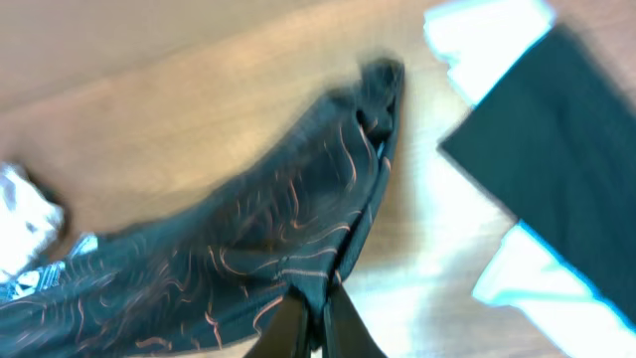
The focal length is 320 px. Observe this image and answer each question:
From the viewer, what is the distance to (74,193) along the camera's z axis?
2.101 feet

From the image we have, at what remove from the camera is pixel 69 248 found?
0.617 m

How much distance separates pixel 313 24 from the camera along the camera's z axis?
0.531 meters

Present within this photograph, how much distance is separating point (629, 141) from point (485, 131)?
0.140 metres

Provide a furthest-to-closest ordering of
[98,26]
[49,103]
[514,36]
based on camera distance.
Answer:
[49,103]
[98,26]
[514,36]

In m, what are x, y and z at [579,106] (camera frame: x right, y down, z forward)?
(0.307, -0.082, 0.370)

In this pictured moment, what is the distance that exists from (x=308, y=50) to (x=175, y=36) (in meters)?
0.252

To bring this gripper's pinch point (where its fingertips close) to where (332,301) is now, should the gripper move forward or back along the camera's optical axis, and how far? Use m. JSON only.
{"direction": "back", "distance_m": 0.019}

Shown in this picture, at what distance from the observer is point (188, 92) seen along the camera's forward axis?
592 mm

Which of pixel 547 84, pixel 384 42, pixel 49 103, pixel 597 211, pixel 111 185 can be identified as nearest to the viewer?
pixel 597 211

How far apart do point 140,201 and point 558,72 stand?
0.663 metres

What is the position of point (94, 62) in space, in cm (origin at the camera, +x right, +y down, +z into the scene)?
(-43.1, -22.6, 62.4)

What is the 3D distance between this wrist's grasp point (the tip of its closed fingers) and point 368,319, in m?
0.366

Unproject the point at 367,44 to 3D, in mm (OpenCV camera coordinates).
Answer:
(80, -204, 493)

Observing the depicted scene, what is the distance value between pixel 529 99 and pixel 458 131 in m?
0.088

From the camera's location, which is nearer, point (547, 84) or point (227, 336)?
point (547, 84)

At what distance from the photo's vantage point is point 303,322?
0.066 m

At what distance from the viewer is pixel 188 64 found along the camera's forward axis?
0.605m

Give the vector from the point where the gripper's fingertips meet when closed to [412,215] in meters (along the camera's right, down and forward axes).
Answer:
(0.130, 0.015, 0.332)

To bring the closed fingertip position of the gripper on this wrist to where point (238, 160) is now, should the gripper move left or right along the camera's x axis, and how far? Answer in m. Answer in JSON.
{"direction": "left", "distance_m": 0.126}

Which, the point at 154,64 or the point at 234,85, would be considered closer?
the point at 234,85

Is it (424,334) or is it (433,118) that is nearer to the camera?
(424,334)

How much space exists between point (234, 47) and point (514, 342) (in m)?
0.603

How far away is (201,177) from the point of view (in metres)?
0.547

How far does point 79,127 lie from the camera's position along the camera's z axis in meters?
0.670

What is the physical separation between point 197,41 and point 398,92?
39.3cm

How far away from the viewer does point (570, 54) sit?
1.278 feet
